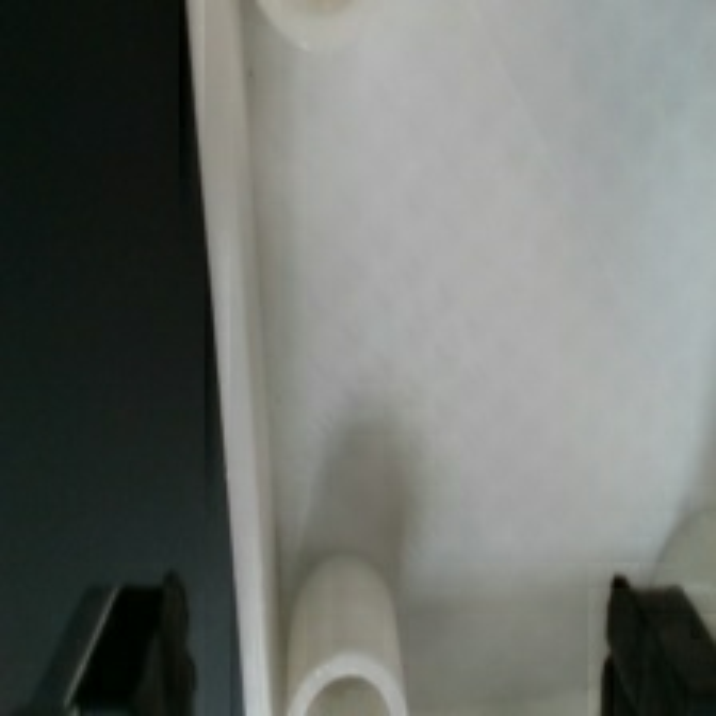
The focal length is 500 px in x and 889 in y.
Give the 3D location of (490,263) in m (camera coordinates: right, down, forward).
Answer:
(0.035, -0.014, 0.137)

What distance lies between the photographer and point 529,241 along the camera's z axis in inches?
5.36

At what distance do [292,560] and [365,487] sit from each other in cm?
2.6

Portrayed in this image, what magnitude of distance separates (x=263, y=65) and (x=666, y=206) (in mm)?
108

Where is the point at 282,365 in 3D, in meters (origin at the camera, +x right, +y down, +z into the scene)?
(-0.022, 0.002, 0.139)

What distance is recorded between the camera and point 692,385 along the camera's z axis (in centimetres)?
14.8

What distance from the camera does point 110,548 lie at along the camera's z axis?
0.491 feet

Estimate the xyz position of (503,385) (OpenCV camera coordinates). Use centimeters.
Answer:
(4.0, 0.5, 14.4)

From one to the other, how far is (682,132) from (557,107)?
0.112ft

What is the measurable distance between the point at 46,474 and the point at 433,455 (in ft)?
0.362

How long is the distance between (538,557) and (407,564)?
0.041 meters

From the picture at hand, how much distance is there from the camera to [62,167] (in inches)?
5.02

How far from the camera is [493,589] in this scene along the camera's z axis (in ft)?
0.517

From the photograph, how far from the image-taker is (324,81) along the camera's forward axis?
125 mm

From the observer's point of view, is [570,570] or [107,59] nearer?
[107,59]

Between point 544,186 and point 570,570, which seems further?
point 570,570

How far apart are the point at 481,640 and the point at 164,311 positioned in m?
0.111

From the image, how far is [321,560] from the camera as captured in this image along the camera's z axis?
15.2cm

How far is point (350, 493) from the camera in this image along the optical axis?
14.8 cm

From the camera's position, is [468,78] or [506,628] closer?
[468,78]

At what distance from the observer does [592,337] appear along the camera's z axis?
0.143m
